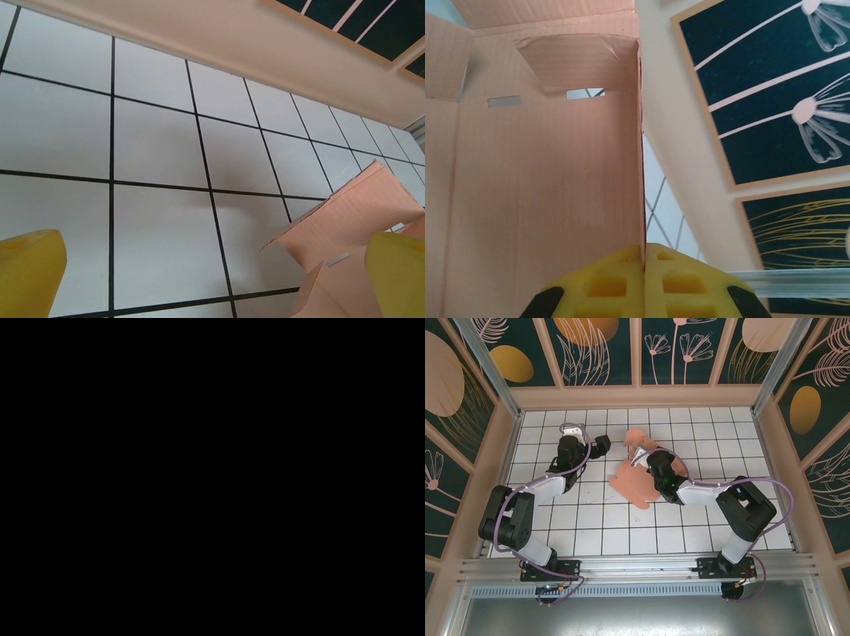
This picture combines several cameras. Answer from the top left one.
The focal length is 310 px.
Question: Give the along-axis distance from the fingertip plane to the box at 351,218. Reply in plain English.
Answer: The approach-axis offset between the TCP and the box at 351,218 is 92 mm.

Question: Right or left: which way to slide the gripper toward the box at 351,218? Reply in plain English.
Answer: Measured against the claw, the box at 351,218 lies right.

